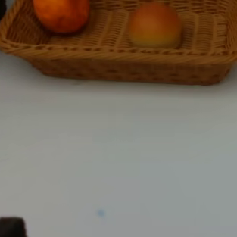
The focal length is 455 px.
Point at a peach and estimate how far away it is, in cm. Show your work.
Location: (154, 25)
Endpoints: (129, 22), (183, 26)
Size in the image = sqrt((183 - 129)**2 + (26 - 22)**2) = 54 px
Actual size ~ 6.8 cm
Depth = focal length * actual size / size in the image = 455 * 6.8 / 54 = 57.3 cm
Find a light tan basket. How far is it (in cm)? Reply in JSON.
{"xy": [121, 63], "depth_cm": 50.6}
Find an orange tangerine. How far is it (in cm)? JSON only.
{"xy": [60, 3], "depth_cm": 56.4}
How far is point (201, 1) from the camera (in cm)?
62.2
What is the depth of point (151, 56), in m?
0.481
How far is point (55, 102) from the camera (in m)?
0.535
